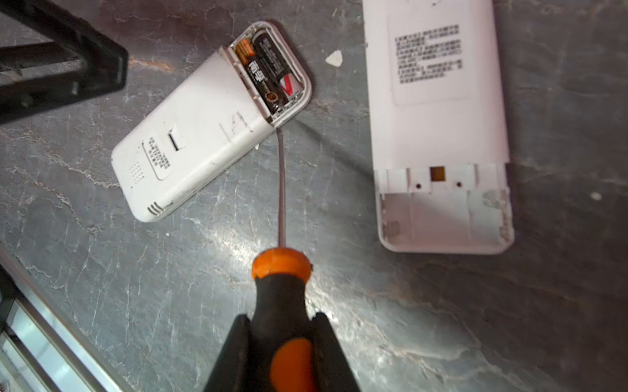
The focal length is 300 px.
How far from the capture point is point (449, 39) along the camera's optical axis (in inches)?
5.27

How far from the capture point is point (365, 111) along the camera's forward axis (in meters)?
0.16

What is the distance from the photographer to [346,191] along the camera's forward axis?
16.5 cm

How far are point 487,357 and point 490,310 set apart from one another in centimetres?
1.9

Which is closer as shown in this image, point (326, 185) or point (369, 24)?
point (369, 24)

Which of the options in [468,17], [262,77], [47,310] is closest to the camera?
[468,17]

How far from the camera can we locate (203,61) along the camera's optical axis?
168mm

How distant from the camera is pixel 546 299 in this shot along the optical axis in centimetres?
14.8

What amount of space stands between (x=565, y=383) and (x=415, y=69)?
13.7cm

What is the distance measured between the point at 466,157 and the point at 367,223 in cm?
5.4

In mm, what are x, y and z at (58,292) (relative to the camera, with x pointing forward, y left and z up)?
(217, 195, -69)

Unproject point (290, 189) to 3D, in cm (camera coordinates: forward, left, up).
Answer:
(17.3, 1.4, 0.4)

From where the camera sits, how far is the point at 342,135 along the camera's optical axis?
0.17m

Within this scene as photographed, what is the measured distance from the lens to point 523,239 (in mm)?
148

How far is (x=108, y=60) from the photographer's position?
9.7cm

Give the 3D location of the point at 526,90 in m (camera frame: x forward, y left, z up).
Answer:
(0.144, -0.093, 0.045)

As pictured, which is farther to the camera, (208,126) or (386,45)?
(208,126)

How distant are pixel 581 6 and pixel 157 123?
21.7cm

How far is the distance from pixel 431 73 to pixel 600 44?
6.9 centimetres

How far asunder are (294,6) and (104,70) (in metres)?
0.11

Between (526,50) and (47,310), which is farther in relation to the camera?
(47,310)

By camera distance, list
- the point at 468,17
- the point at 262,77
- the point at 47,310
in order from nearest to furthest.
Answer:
the point at 468,17 < the point at 262,77 < the point at 47,310

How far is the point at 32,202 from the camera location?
22.2cm
